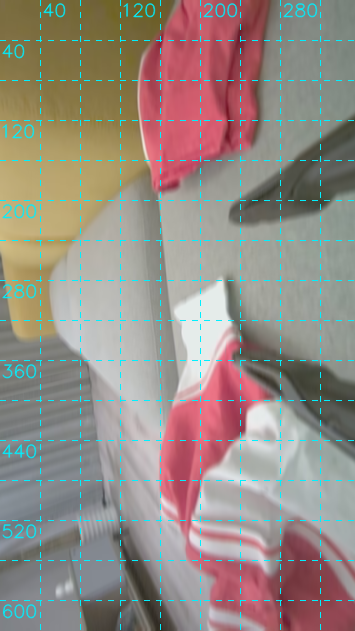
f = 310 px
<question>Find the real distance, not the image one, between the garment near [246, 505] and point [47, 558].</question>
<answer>Approx. 3.836 m.</answer>
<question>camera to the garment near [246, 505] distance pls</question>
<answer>Approx. 0.185 m.</answer>
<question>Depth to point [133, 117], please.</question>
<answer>Approx. 0.525 m.</answer>
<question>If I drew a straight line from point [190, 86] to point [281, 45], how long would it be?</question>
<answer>Approx. 0.076 m.</answer>
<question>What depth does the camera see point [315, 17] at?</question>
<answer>Approx. 0.164 m.</answer>
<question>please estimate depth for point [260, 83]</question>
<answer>Approx. 0.212 m.</answer>
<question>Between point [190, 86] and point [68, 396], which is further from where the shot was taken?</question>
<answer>Point [68, 396].</answer>
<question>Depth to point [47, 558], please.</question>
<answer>Approx. 3.116 m.</answer>
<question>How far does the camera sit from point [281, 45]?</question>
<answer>Approx. 0.189 m.</answer>
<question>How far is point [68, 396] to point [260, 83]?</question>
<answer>Approx. 3.805 m.</answer>
